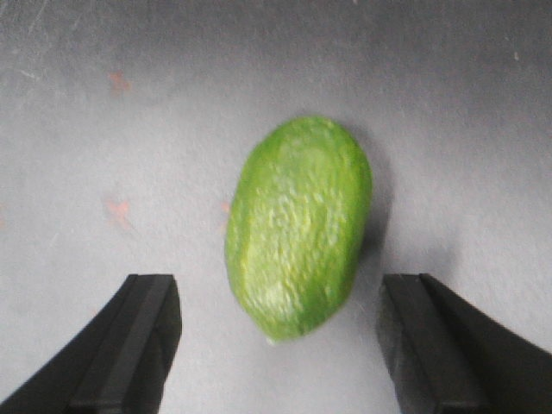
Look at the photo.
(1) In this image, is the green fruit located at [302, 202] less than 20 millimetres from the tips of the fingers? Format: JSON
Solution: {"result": false}
